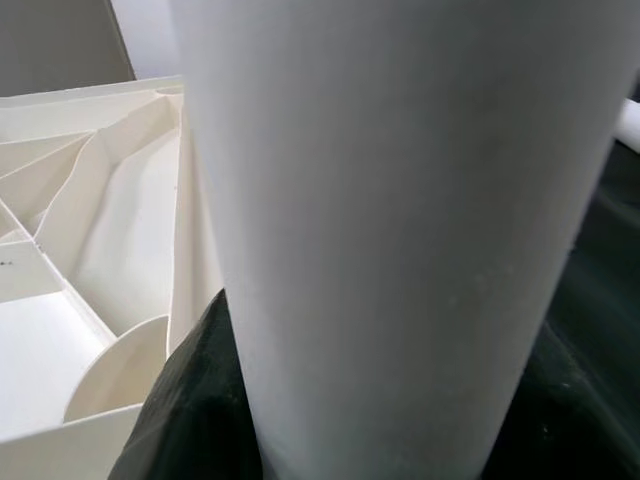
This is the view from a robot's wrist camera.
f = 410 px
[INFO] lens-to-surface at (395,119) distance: 1.7 inches
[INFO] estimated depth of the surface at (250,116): 1.9 inches
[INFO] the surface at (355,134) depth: 1.8 inches
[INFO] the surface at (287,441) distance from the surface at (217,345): 0.7 inches
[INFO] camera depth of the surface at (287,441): 2.3 inches
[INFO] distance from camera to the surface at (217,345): 2.5 inches
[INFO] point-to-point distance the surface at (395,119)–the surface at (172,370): 2.0 inches
